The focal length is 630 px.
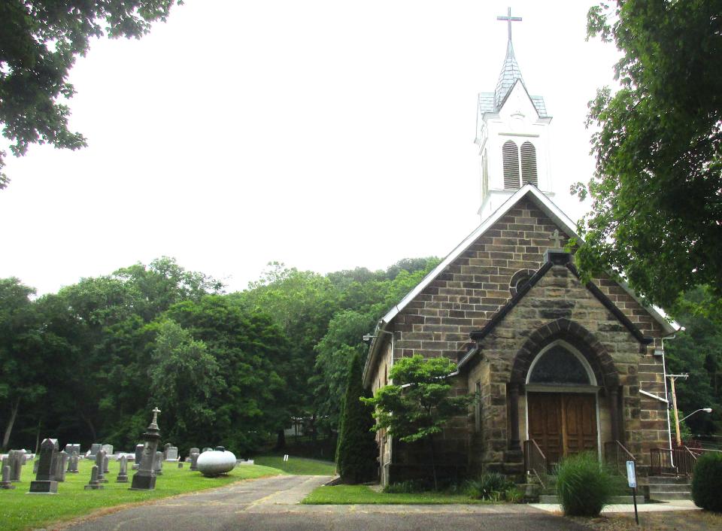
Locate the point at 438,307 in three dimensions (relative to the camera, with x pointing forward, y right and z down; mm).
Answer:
(20516, 2523, 1377)

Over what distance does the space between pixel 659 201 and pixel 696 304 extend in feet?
15.5

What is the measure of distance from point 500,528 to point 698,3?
8476mm

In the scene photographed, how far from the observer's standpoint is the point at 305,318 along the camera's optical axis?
205 ft

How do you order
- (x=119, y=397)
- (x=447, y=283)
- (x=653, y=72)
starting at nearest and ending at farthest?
(x=653, y=72) < (x=447, y=283) < (x=119, y=397)

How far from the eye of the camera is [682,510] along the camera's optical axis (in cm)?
1273

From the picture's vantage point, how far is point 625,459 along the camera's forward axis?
15.8m

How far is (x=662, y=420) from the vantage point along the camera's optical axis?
704 inches

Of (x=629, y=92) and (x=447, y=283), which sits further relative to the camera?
(x=447, y=283)

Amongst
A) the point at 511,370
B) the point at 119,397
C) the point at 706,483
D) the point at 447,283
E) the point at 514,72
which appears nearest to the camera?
the point at 706,483

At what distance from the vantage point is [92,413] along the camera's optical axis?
5844cm

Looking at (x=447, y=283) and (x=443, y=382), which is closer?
(x=443, y=382)

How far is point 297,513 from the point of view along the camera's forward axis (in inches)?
488

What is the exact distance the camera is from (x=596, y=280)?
2080 cm

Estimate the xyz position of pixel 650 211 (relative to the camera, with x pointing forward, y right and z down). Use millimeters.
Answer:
(11125, 5083, -945)

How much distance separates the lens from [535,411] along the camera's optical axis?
690 inches

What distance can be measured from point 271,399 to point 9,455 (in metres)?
33.9

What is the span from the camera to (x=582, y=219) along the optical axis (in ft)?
45.1

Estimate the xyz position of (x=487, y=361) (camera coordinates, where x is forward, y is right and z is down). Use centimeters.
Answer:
(1672, 335, 253)

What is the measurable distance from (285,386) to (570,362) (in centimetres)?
4051

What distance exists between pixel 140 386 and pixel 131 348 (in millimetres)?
4534

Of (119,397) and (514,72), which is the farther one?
(119,397)

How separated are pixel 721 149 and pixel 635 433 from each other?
9028 millimetres
